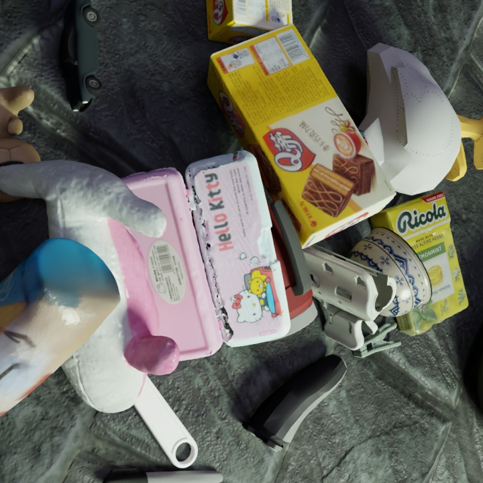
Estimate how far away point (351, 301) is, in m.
0.699
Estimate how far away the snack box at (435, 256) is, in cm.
86.3
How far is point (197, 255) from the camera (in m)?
0.605
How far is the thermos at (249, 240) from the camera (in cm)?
67.8
